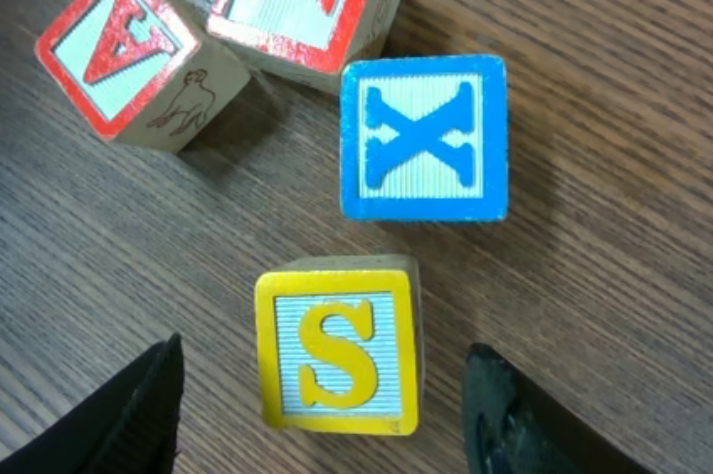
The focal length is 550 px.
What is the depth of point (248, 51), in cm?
11.3
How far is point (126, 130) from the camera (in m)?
0.114
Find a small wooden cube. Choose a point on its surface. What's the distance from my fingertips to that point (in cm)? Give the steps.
Where the fingertips would meet: at (321, 369), depth ≈ 9.5 cm
Small wooden cube: at (340, 357), depth ≈ 10.0 cm
Forward = object depth - fingertip depth = 10.0 - 9.5 = 0.5 cm
Right of the fingertips ≈ 0.3 cm
Down from the fingertips ≈ 0.0 cm
Straight-line distance = sqrt(forward^2 + right^2 + down^2) = sqrt(0.5^2 + 0.3^2 + 0.0^2) = 0.6 cm
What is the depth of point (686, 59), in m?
0.118
